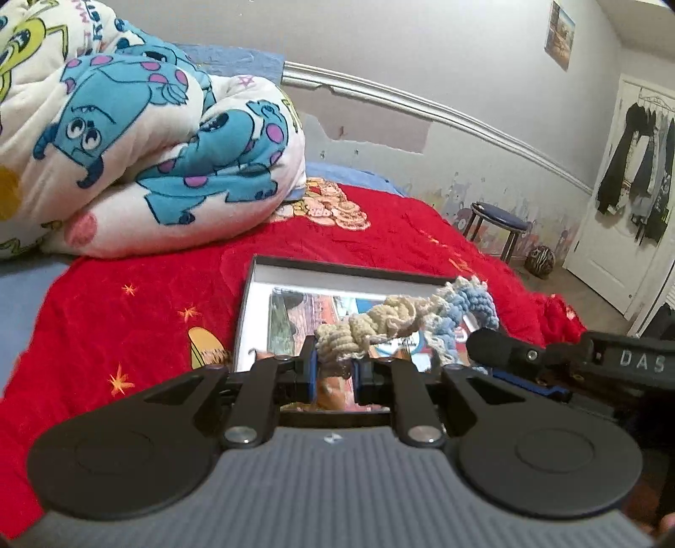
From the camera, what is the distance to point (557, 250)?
2.306 meters

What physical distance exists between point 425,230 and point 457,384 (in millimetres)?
669

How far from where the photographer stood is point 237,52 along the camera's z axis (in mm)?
931

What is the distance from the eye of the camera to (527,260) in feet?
6.876

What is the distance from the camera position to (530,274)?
203.9 cm

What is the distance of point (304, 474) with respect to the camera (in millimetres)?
48

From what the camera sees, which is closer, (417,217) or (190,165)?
(190,165)

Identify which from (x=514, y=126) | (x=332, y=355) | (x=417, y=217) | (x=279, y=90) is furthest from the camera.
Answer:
(x=514, y=126)

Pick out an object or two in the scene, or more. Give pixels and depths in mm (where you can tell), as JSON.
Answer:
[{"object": "red bedspread", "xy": [139, 312], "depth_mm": 297}, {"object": "open black box", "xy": [249, 295]}, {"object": "crocheted cord", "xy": [380, 318]}]

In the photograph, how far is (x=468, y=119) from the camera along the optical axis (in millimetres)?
1388

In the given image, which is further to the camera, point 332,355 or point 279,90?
point 279,90

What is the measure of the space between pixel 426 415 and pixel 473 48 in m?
1.729

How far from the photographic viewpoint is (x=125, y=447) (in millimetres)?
47

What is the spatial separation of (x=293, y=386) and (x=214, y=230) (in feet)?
1.279

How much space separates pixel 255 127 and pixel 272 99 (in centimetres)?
9.7

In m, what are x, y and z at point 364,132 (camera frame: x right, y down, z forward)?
(0.133, -0.590, 1.270)

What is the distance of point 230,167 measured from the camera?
0.432m

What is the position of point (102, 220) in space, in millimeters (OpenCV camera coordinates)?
(-312, -65, 339)
